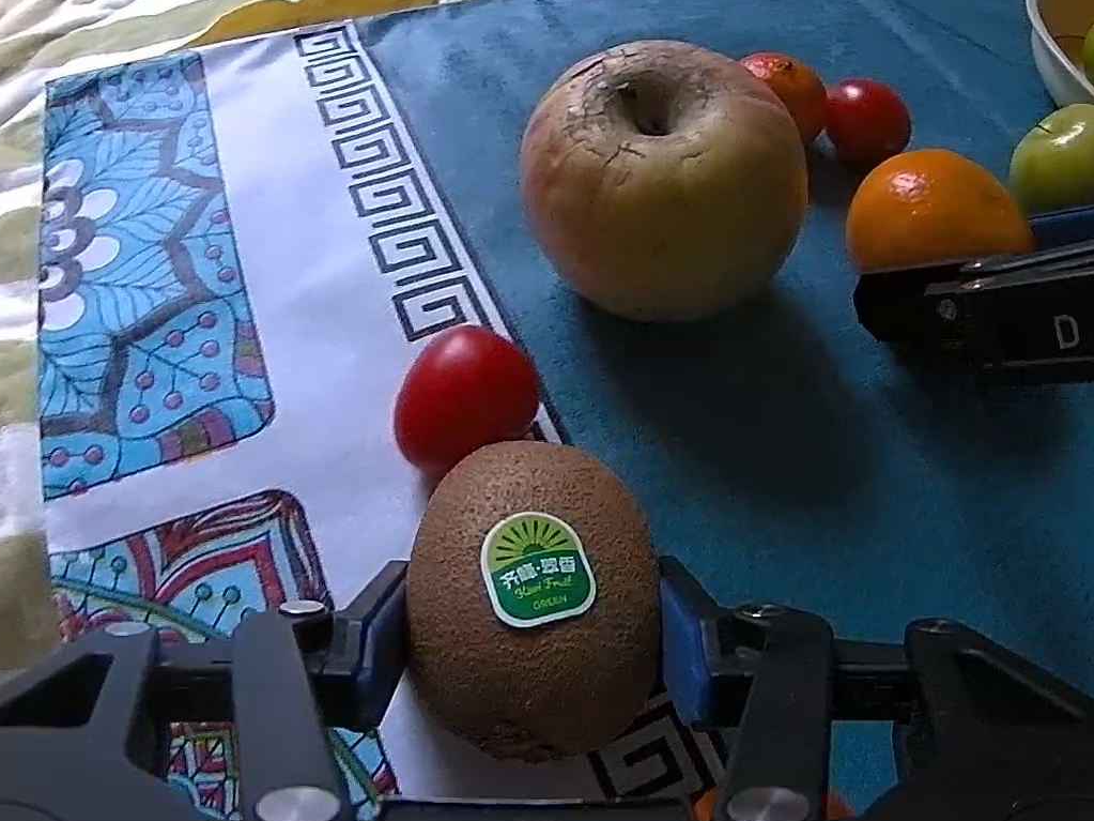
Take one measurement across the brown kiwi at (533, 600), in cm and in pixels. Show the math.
Real size: about 5.7 cm
Edges: (533, 441), (533, 759)
Size in pixels = 759 - 441 = 318 px
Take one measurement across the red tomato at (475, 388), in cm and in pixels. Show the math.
Real size: about 3.4 cm
Edges: (393, 429), (531, 361)
Size in pixels = sqrt((531 - 393)^2 + (429 - 361)^2) = 154 px
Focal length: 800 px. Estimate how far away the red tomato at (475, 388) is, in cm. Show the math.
Distance = focal length * real size / size in pixels = 800 * 3.4 / 154 = 17.7 cm
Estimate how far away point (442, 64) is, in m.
0.28
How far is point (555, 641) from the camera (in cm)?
12.2
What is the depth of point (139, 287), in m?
0.21
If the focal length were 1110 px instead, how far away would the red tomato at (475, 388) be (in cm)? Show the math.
Distance = focal length * real size / size in pixels = 1110 * 3.4 / 154 = 24.5 cm
